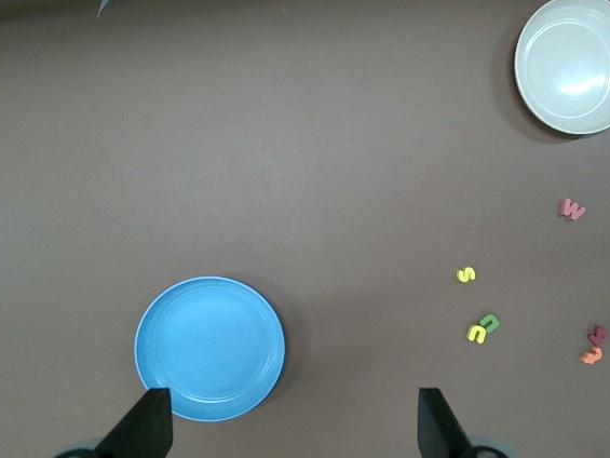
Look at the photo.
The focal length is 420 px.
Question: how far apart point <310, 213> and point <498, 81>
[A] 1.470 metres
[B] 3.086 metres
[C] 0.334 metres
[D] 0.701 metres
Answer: C

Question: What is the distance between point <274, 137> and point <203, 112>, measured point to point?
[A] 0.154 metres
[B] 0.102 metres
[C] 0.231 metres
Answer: B

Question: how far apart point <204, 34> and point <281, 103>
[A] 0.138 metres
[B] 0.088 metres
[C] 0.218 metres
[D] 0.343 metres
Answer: A

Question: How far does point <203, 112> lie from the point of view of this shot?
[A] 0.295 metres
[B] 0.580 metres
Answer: B

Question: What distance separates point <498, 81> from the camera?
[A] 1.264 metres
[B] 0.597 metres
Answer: B

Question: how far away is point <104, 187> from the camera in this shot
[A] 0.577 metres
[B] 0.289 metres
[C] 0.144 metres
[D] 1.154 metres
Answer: A

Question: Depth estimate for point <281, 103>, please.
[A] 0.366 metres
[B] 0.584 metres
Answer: B

